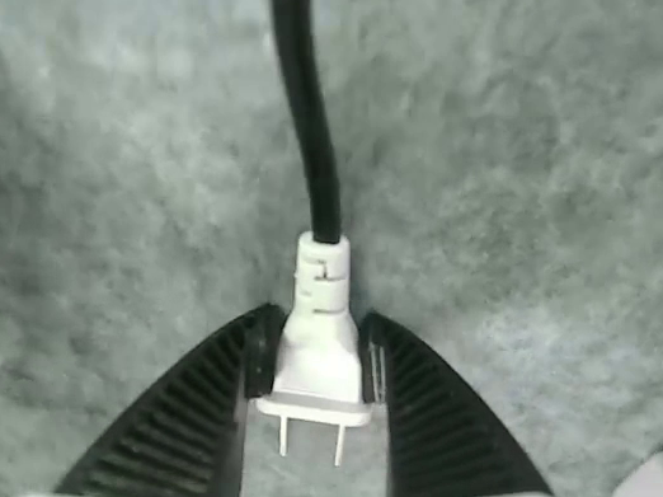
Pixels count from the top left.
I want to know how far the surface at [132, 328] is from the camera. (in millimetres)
118 millimeters.

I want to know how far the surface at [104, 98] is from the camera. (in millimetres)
90 millimeters.

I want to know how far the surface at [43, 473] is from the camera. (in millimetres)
146 millimeters.

